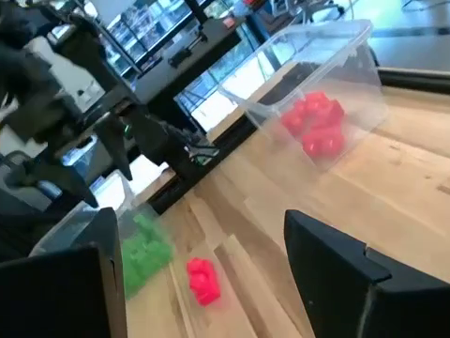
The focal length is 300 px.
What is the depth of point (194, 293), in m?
0.429
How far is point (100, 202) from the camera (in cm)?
63.4
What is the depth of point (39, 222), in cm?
63.1
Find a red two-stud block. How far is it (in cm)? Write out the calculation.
Location: (203, 285)
Endpoints: (197, 258), (209, 304)
Span in pixels = √((209 - 197)² + (304 - 258)²) = 48 px
Physical span ≈ 6.5 cm
Distance = focal length × physical span / span in pixels = 300 × 6.5 / 48 = 40.6 cm
